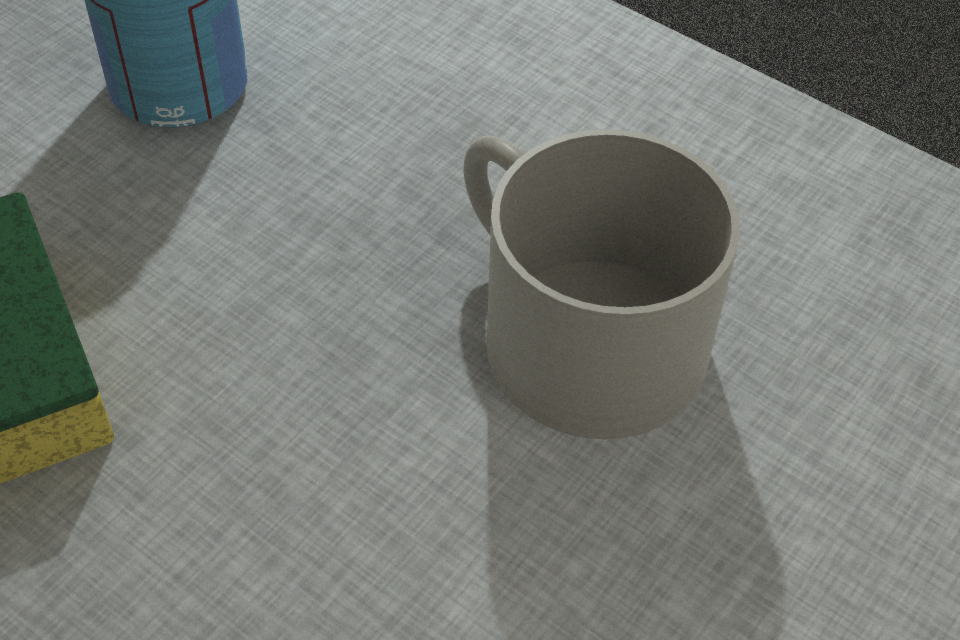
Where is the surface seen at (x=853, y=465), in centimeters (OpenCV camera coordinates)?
(14.4, 5.6, 53.5)

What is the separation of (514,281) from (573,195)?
7.6cm

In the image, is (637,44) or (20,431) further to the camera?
(637,44)

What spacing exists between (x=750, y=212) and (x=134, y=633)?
31.6 cm

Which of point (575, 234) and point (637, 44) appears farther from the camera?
point (637, 44)

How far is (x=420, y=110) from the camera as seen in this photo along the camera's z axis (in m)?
0.653

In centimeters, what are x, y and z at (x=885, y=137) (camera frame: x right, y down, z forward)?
(18.9, -8.5, 64.7)

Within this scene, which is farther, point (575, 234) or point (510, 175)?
point (575, 234)

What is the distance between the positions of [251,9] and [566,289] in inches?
9.35

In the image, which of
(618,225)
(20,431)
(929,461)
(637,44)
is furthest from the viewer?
(637,44)

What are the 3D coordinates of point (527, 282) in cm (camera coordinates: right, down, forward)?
(1.7, -1.3, 48.7)

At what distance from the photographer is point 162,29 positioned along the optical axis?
590mm

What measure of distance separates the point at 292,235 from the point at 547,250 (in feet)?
0.371

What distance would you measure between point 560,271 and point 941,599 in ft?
0.656

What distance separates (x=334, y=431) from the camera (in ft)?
1.773

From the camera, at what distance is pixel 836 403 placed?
55.3cm

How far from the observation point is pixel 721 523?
518 millimetres

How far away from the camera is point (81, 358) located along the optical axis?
51.4cm

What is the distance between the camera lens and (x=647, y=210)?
22.03 inches

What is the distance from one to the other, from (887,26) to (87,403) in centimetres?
184.3

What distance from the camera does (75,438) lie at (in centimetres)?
52.1

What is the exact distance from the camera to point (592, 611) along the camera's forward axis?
0.495 meters

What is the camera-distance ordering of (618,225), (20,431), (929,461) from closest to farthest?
(20,431), (929,461), (618,225)
